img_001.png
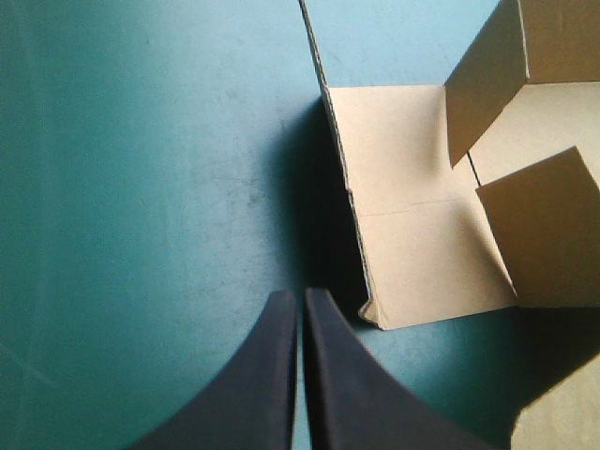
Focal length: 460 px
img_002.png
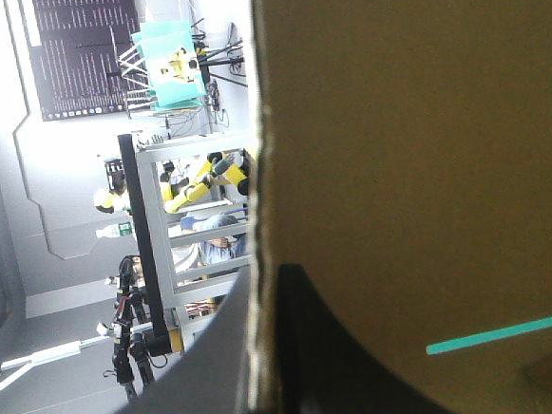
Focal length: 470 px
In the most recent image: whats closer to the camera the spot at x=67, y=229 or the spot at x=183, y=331 The spot at x=183, y=331
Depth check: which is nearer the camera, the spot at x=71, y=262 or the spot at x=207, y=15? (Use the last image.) The spot at x=207, y=15
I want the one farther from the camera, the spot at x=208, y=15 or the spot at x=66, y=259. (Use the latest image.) The spot at x=66, y=259
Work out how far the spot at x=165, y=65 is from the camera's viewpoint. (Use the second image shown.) 3380 mm
